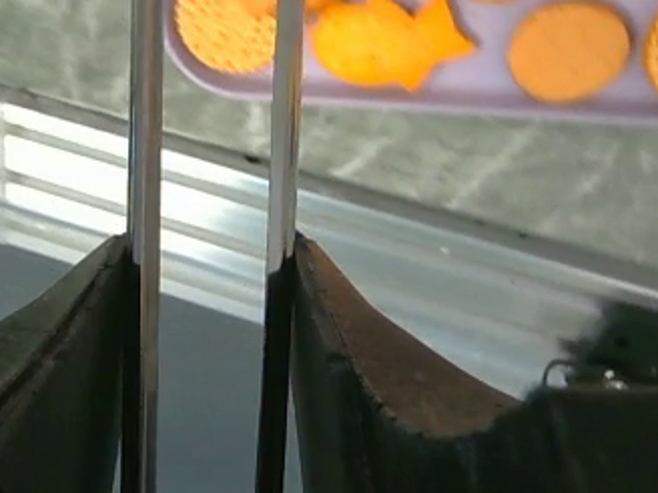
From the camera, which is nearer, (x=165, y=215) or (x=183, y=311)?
(x=165, y=215)

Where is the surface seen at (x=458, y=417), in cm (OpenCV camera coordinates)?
(1.1, 1.5, 7.4)

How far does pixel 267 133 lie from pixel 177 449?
0.771 feet

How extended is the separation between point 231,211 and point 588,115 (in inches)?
6.63

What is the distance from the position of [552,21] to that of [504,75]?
3.0 cm

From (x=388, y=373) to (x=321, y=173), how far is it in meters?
0.28

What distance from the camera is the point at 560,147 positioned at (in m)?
0.34

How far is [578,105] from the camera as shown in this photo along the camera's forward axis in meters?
0.32

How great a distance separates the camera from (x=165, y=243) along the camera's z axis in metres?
0.41

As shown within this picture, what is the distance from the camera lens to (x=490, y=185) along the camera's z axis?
0.35 meters

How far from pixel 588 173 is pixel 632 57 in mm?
56

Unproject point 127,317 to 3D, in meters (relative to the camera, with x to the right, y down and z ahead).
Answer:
(-0.034, 0.012, 0.133)

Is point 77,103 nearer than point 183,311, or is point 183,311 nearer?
point 77,103

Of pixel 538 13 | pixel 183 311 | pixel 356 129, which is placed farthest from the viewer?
pixel 183 311

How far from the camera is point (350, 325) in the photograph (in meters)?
0.10

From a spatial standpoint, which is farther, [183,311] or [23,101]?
[183,311]

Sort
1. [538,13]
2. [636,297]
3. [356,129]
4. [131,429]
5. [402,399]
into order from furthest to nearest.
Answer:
[636,297], [356,129], [538,13], [131,429], [402,399]

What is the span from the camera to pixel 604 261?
36.9 cm

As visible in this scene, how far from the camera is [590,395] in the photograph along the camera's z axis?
0.04m

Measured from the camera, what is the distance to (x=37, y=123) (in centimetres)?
37.6

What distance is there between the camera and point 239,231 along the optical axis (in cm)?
39.3

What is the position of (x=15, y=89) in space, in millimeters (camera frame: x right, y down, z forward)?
(-154, -77, 368)

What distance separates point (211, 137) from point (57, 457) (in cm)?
28.6
